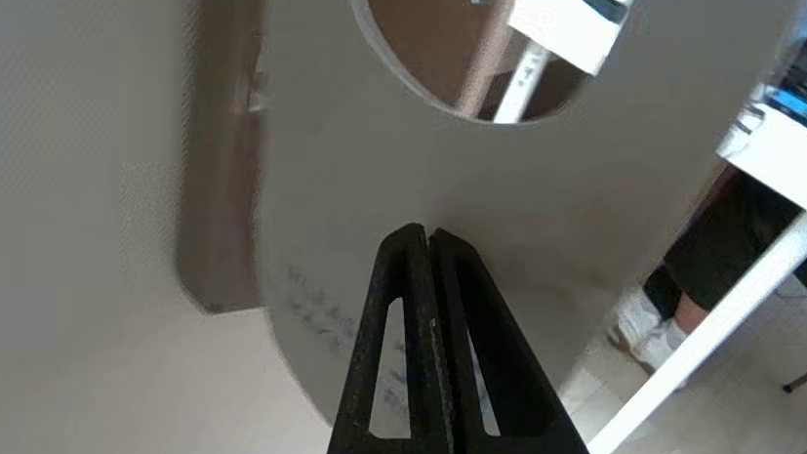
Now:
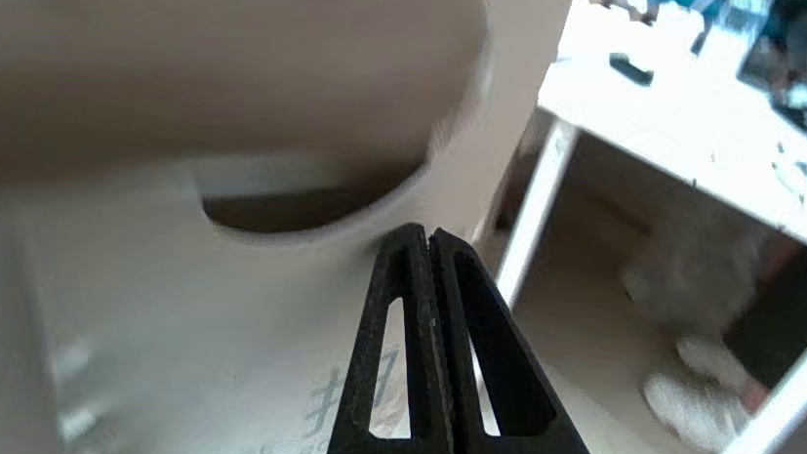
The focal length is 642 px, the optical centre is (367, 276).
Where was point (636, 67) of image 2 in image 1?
out of view
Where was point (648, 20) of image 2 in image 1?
out of view
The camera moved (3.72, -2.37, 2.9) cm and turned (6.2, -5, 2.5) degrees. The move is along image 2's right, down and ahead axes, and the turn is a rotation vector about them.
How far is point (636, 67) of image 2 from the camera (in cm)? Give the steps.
Match in image 1: out of view, so can't triangulate
Depth by eye ≈ 98.2 cm
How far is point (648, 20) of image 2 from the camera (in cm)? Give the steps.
Match in image 1: out of view, so can't triangulate
Depth by eye ≈ 109.6 cm
